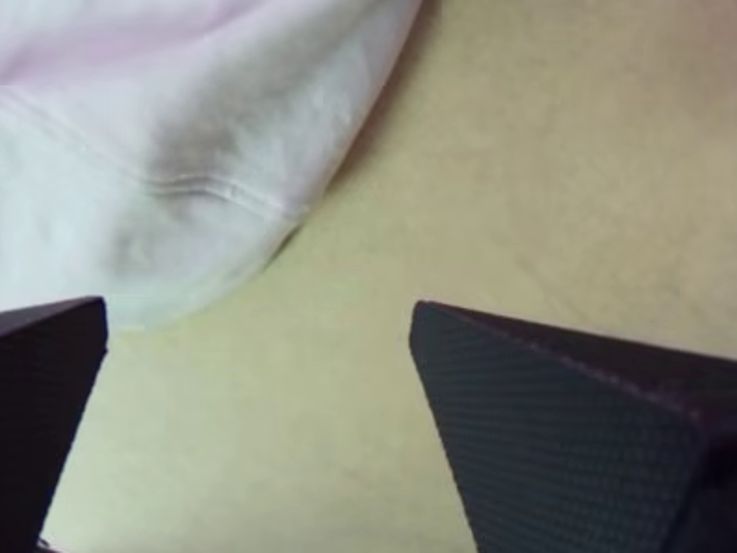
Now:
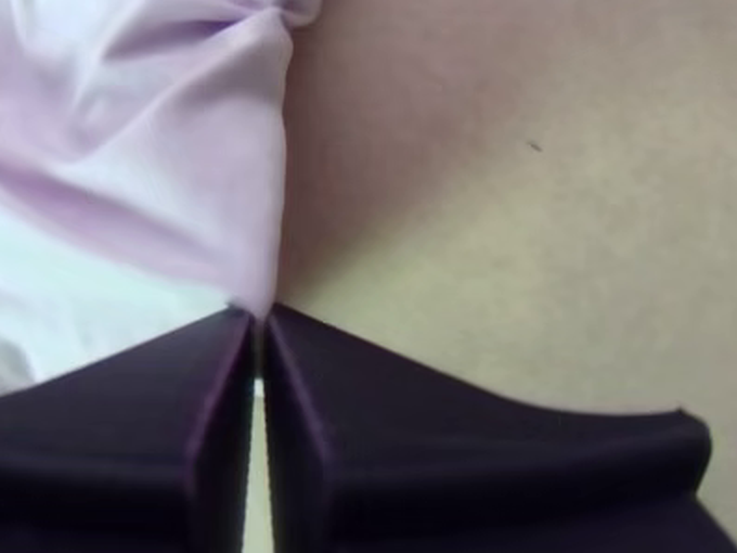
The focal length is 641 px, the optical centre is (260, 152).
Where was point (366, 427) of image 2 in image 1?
on the gripper
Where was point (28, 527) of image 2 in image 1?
on the gripper
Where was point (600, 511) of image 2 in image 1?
on the gripper
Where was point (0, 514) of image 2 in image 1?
on the gripper
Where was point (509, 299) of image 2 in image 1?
out of view
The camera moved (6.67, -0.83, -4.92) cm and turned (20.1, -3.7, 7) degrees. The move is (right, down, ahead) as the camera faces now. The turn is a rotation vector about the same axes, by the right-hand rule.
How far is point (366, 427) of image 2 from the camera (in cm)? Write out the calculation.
Same point in image 1: it moves with the camera, so can't triangulate
Depth by eye ≈ 5.0 cm
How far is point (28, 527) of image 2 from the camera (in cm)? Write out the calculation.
Same point in image 1: it moves with the camera, so can't triangulate
Depth by eye ≈ 3.9 cm
